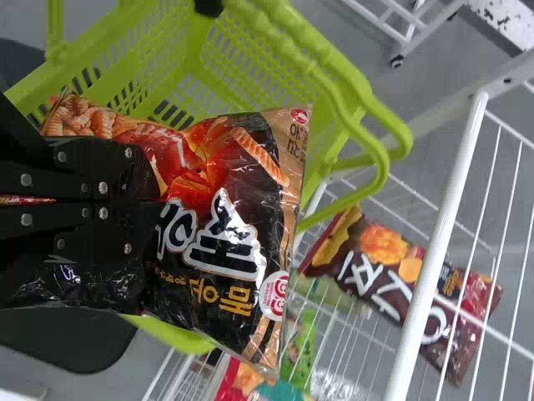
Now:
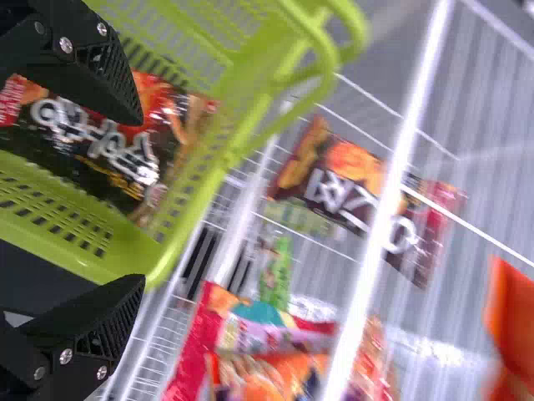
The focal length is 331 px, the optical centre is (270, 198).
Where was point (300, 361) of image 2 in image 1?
out of view
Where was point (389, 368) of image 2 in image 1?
out of view
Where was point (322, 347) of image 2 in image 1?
out of view
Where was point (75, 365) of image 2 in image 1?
on the gripper
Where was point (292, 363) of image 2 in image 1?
out of view
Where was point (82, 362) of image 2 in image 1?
on the gripper
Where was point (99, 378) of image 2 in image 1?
on the gripper
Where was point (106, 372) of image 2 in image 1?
on the gripper
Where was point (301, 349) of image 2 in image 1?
out of view
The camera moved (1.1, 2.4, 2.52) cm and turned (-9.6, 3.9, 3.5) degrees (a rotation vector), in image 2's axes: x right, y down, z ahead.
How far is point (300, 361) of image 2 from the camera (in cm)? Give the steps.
In image 1: out of view, so can't triangulate
Depth by eye: about 33.9 cm
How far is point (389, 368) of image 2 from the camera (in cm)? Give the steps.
In image 1: out of view, so can't triangulate
Depth by eye: about 37.5 cm
